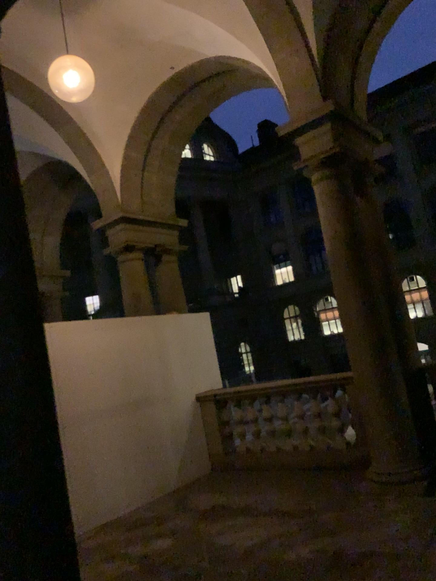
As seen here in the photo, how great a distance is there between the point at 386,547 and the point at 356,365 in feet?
5.17

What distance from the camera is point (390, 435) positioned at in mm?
4262

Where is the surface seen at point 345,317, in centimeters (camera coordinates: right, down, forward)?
(119, 31, 450)

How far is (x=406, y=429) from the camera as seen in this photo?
13.9ft

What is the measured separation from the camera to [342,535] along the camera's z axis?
3463 mm

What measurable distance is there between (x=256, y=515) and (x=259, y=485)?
0.80 metres

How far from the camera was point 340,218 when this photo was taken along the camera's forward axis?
4590 mm

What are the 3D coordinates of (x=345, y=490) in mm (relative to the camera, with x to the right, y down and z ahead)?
(1142, 1835, 4328)

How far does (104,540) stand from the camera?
427 centimetres

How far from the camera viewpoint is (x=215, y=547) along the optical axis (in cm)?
370

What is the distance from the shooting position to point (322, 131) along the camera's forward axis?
462 centimetres

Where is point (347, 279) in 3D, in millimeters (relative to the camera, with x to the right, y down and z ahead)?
(1206, -47, 4492)

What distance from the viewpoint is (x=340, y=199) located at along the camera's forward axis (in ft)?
15.1

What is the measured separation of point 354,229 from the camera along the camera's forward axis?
4590 mm
